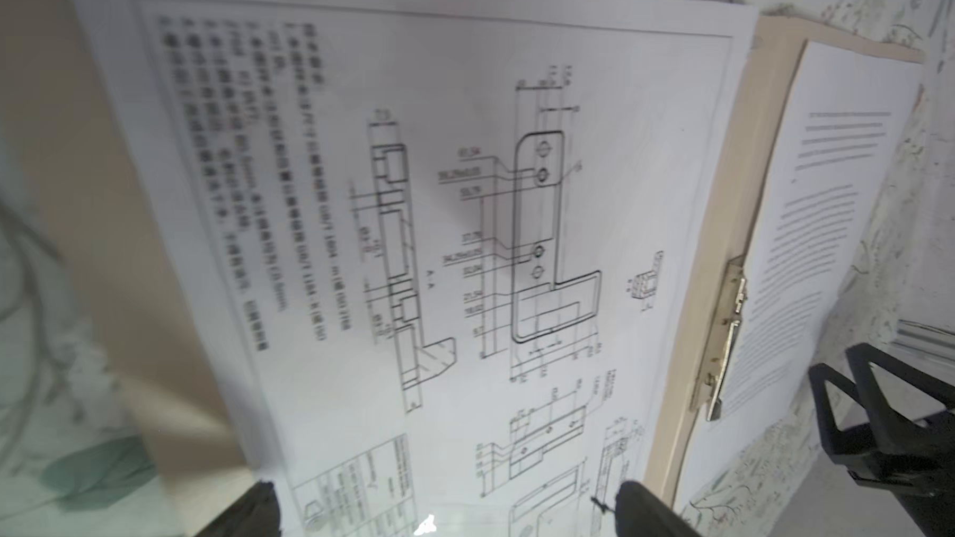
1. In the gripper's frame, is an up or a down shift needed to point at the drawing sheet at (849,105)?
It's up.
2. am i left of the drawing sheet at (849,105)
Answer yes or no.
yes
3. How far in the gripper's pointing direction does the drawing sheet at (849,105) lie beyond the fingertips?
The drawing sheet at (849,105) is 17.5 cm ahead.
